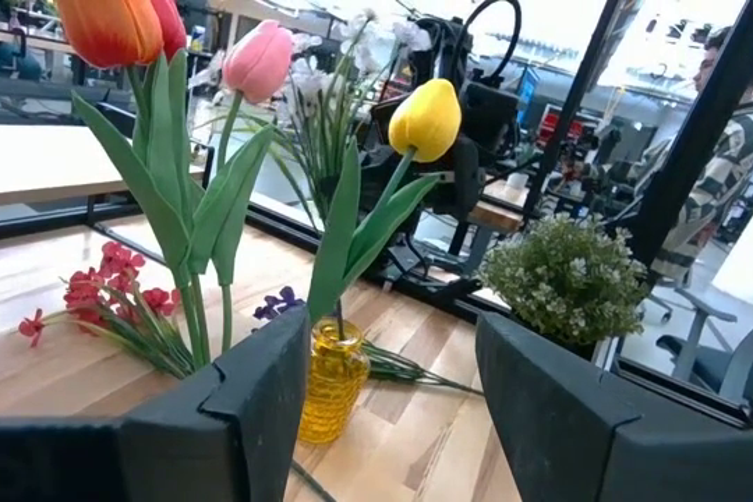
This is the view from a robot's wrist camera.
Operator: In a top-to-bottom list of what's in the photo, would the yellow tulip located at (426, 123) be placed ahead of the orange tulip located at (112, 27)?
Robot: no
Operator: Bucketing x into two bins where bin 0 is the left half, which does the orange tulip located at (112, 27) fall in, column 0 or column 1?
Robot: column 0
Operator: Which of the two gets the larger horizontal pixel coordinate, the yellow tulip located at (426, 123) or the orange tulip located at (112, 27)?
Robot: the yellow tulip
